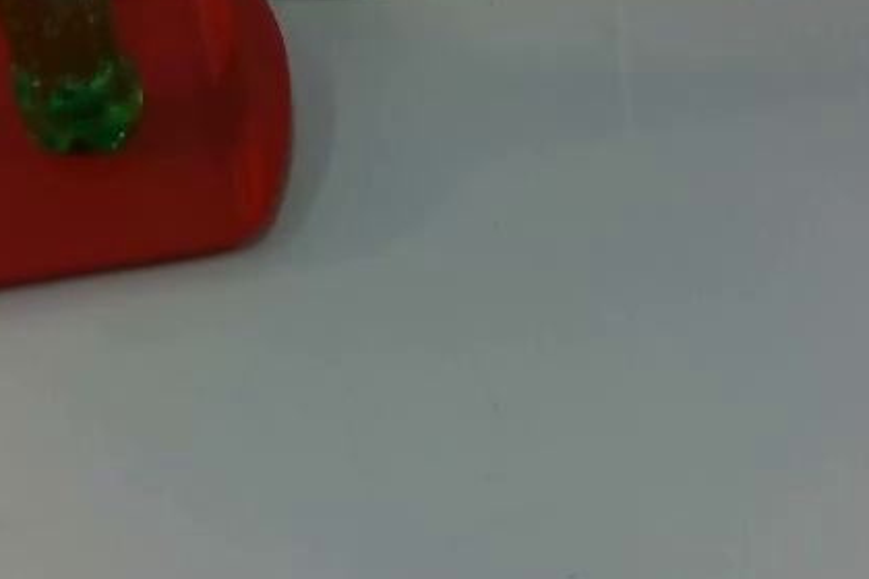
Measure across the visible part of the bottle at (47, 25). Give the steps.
True size: about 4.9 cm
Opposite edges: (6, 36), (111, 10)
Size in the image = sqrt((111 - 6)^2 + (36 - 10)^2) = 108 px
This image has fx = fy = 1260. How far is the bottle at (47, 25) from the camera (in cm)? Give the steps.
Depth = focal length * true size / size in the image = 1260 * 4.9 / 108 = 57.2 cm
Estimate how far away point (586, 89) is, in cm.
65.3
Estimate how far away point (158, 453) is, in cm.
50.7
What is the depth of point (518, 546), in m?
0.473
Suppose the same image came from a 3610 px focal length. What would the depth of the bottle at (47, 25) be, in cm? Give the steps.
Depth = focal length * true size / size in the image = 3610 * 4.9 / 108 = 163.8 cm
